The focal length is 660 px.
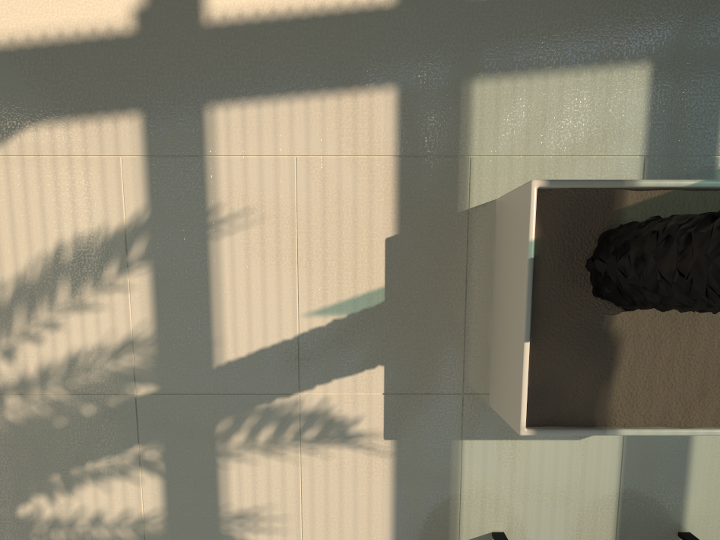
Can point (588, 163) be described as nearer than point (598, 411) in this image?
No

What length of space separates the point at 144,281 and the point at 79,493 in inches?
45.1

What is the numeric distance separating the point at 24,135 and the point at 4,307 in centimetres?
82

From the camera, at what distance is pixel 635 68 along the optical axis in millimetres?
3282

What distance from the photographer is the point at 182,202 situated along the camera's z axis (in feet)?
10.7

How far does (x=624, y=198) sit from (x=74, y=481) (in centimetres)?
289

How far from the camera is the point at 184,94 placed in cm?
327

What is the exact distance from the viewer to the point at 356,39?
328 centimetres

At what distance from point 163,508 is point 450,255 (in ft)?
6.35

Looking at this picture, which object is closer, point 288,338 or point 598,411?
point 598,411

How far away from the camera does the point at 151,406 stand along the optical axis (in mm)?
3260

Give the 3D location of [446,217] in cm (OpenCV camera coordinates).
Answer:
(41, -24, 327)

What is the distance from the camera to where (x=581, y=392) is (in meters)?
2.66

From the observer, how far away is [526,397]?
8.60ft

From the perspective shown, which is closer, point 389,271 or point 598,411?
point 598,411

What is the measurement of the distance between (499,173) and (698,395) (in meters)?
1.34

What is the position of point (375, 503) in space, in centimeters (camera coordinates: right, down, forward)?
(8, 119, 326)

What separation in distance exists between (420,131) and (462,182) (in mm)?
307

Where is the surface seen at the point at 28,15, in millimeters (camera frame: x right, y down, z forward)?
(-1502, -1128, 3272)

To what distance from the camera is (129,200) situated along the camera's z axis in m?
3.27

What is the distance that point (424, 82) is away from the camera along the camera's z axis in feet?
10.7
